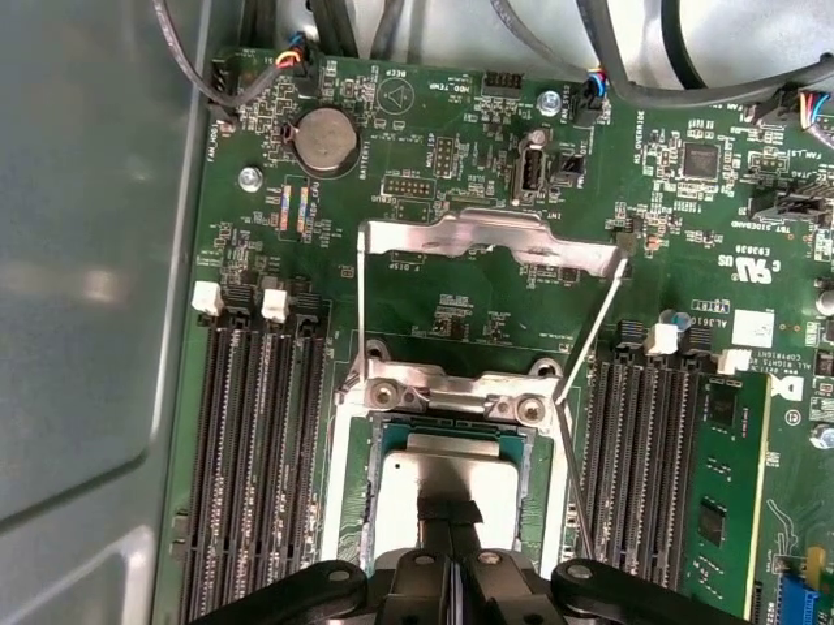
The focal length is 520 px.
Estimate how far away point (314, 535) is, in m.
0.165
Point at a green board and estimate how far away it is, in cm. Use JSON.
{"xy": [708, 263], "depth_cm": 16.7}
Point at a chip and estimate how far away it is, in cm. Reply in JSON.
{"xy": [701, 163], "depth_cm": 16.7}
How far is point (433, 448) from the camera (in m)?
0.160
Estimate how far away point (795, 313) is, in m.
0.167
